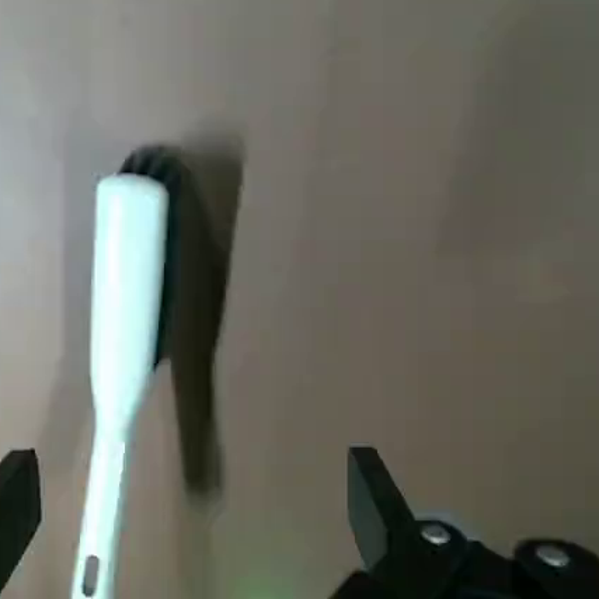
For pointing at the white brush located at (131,202), the required shift in the wrist image is up.
Depth-wise, along the approach, the white brush located at (131,202) lies in front of the fingers by 5.4 inches.
Aligning the TCP with the white brush located at (131,202) requires a shift to the left.
